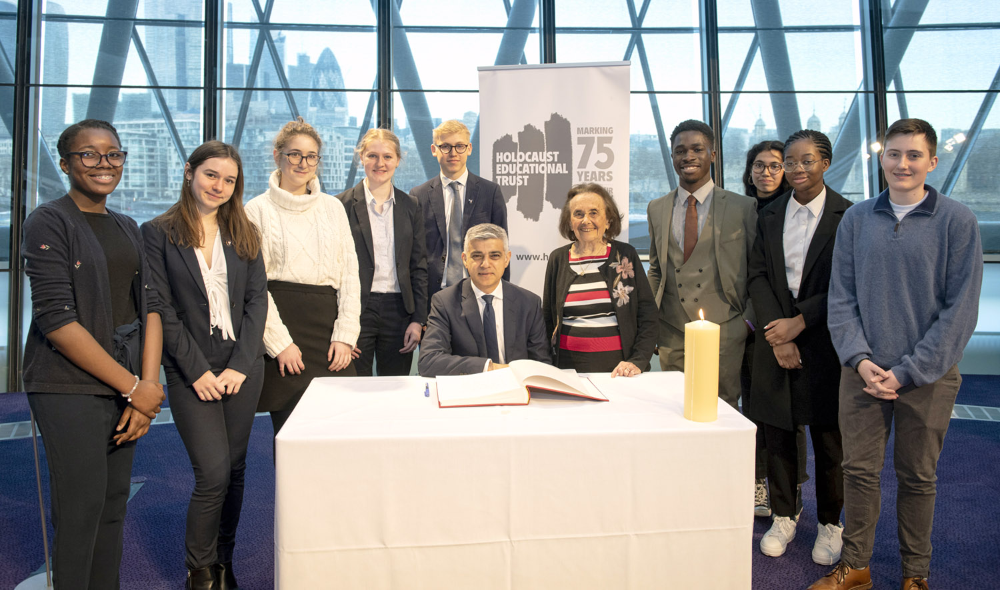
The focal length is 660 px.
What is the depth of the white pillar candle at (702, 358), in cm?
146.9
